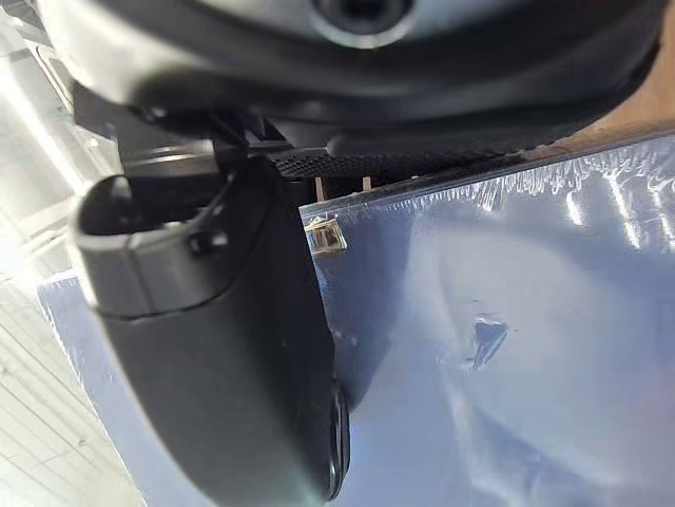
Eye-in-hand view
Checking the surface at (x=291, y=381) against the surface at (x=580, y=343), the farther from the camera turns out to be the surface at (x=580, y=343).
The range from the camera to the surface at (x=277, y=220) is 5.8 centimetres.
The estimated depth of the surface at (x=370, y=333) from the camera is 10.7 centimetres.
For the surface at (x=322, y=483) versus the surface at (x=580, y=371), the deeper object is the surface at (x=580, y=371).
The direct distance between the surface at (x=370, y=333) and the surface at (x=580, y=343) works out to 6.4 centimetres.
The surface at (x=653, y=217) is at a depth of 9.0 centimetres.
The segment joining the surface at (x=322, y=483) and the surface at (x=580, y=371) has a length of 8.5 centimetres.
